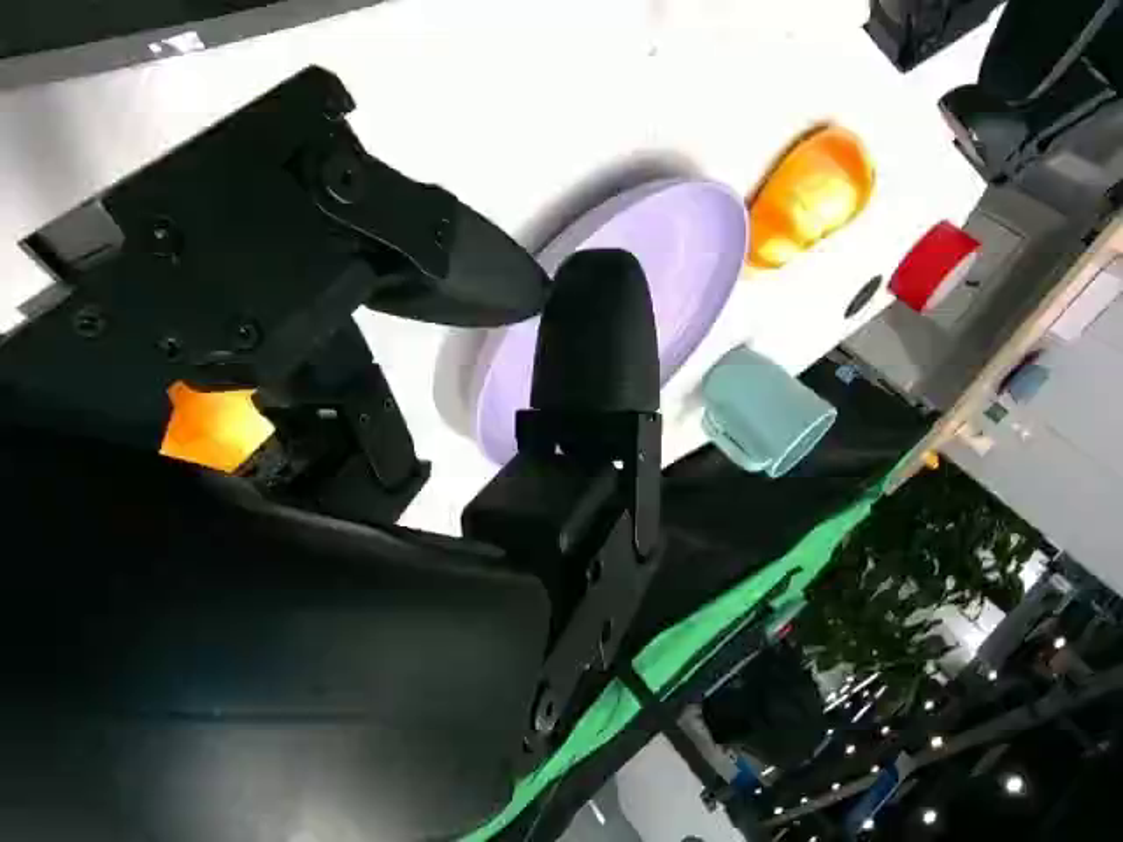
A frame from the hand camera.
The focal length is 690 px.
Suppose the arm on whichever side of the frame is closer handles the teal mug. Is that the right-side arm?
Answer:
Yes.
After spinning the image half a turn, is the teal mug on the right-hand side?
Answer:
No.
